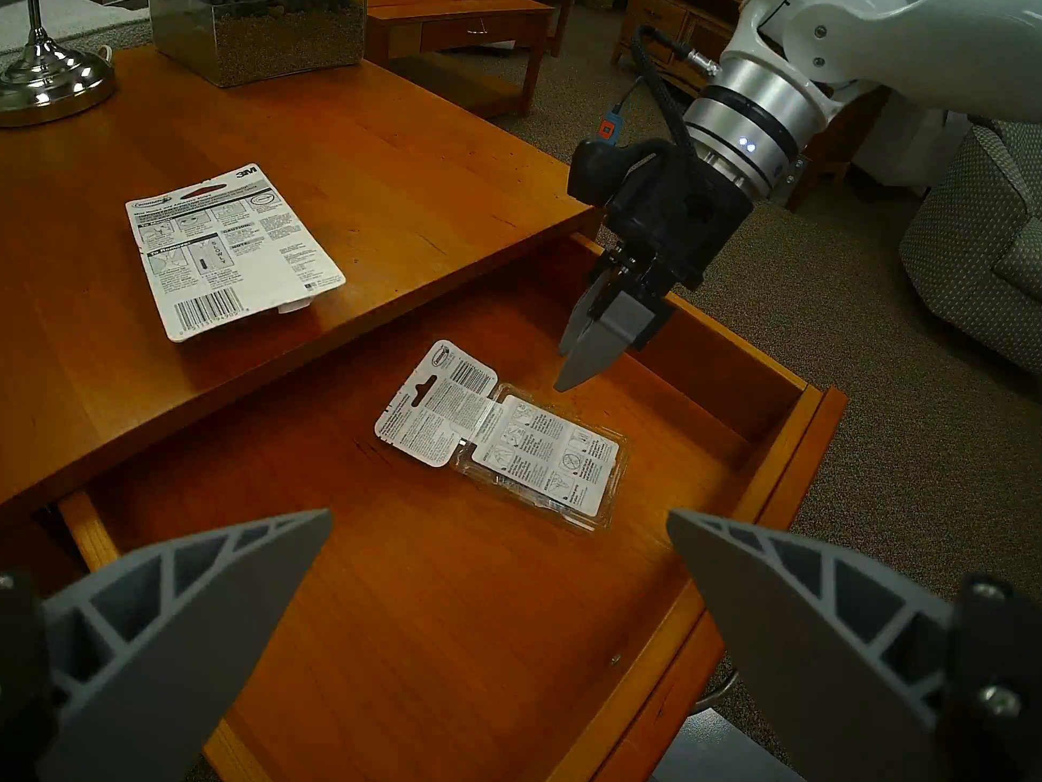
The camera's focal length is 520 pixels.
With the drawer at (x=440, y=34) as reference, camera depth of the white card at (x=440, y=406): closer.
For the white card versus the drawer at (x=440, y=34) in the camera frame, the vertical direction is down.
